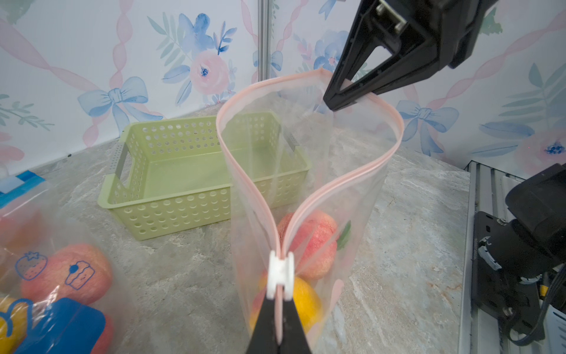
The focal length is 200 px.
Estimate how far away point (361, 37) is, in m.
0.155
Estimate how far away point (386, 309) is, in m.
0.253
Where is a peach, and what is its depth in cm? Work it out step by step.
Position in the image: (75, 277)
Endpoints: (65, 297), (68, 245)
Size in the image = sqrt((68 - 65)^2 + (297 - 245)^2) = 52 px
True size: about 4.5 cm
Distance from the camera = focal length * true size / size in the image = 200 * 4.5 / 52 = 17.3 cm
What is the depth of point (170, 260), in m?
0.281
